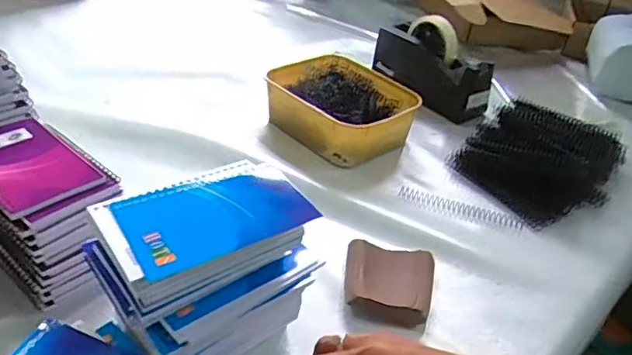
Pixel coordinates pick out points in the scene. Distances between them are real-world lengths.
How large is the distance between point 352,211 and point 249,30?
29.41 inches

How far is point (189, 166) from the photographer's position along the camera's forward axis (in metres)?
0.66

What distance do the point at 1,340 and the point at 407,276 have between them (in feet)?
1.18

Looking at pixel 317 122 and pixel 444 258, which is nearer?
pixel 444 258

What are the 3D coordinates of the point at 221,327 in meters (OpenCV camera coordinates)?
(-0.068, 0.109, 0.385)

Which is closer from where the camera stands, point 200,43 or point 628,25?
point 628,25

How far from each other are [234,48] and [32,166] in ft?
2.78

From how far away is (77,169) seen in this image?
0.47m

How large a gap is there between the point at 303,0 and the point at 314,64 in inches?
22.60

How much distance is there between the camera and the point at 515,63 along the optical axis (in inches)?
45.10

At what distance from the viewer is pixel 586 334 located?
1.855ft

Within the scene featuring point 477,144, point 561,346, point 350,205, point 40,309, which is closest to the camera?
point 40,309

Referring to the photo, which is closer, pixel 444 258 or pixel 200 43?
pixel 444 258

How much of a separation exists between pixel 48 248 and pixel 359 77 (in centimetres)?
51.3

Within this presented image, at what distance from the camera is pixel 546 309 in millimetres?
547

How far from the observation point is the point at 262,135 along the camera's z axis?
75.5cm

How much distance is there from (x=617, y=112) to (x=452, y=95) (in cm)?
35.1

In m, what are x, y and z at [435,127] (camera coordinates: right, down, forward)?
(0.186, -0.078, 0.823)

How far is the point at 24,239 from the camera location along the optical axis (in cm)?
42.3

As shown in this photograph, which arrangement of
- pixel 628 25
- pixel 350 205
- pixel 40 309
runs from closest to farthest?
pixel 40 309 → pixel 350 205 → pixel 628 25

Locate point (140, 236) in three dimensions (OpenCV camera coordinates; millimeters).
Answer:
(-116, 39, 351)

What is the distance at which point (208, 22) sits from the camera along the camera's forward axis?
125.9cm

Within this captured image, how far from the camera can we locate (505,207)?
668mm
